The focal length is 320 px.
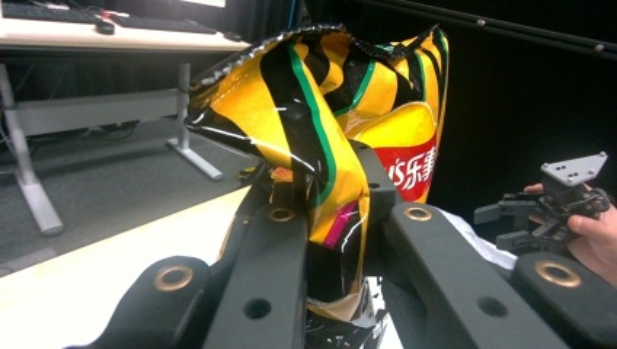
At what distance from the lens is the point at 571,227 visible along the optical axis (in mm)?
421

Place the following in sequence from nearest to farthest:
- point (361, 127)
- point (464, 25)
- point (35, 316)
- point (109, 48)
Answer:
point (361, 127)
point (35, 316)
point (109, 48)
point (464, 25)

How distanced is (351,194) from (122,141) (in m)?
2.20

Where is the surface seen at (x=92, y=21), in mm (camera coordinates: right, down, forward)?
(-821, -585, 1190)

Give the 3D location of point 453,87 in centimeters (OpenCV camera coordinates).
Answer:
(54.5, -32.7, 118.4)

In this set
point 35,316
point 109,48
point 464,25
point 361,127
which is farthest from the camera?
point 464,25

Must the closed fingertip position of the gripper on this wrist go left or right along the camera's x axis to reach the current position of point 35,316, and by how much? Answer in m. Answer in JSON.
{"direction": "left", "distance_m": 0.285}

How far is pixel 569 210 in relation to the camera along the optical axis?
427 millimetres

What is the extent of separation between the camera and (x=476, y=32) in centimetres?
109.3

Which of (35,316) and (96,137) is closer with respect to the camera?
(35,316)

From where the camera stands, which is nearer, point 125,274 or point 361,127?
point 361,127

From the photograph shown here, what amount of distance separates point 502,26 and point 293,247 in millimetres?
1275

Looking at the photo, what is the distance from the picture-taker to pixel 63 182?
1507mm

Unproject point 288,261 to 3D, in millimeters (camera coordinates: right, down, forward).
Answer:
(-4, 17, 62)

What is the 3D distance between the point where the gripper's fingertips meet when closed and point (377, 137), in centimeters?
2.5

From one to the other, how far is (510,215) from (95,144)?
210.0 centimetres

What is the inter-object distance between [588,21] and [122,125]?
2305 millimetres

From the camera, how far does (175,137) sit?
211.9cm

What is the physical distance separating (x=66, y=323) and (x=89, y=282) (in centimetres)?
5.3

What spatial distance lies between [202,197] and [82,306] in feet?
4.33

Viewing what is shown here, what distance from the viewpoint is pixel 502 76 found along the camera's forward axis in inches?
42.32

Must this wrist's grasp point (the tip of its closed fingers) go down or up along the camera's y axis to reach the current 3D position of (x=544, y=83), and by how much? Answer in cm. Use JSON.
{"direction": "up", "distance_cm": 28.8}

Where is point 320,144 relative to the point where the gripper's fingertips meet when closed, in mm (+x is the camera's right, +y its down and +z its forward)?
(-2, -3, -30)

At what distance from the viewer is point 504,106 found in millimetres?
1091

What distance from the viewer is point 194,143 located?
2.11 m

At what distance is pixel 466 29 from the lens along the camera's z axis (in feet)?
3.65

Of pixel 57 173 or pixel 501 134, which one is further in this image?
pixel 57 173
